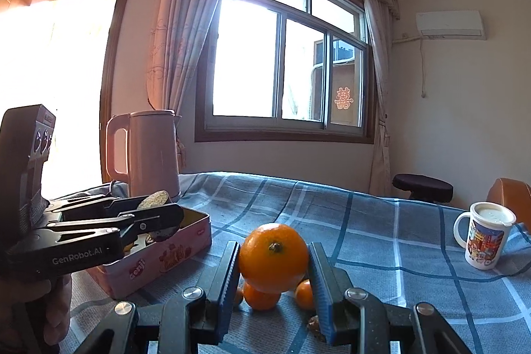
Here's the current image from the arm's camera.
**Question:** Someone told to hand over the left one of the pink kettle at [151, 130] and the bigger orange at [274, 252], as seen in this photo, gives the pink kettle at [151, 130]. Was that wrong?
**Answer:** no

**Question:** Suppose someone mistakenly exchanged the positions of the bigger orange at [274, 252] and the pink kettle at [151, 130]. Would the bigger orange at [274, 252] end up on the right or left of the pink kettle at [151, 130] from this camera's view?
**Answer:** left

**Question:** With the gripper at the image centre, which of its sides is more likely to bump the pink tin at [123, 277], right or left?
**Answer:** left

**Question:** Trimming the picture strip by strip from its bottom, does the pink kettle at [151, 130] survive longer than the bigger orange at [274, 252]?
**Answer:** yes

